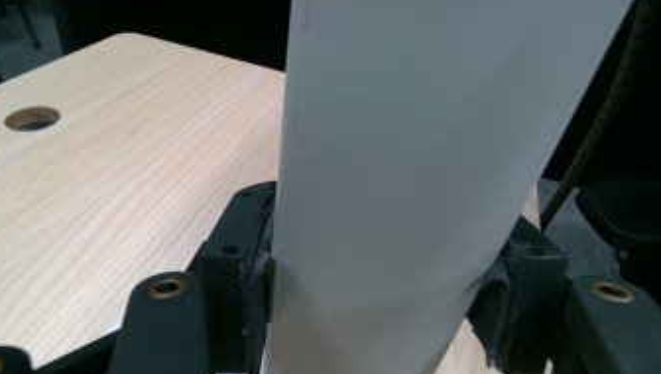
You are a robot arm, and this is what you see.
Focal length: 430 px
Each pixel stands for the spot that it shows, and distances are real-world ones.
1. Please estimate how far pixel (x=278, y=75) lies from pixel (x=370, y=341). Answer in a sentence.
The direct distance between pixel (x=278, y=75) and pixel (x=370, y=341) works out to 0.533 m.
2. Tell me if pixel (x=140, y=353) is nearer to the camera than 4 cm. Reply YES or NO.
NO.
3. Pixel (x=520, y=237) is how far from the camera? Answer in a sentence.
Relative to the camera, pixel (x=520, y=237) sits at a depth of 0.084 m.
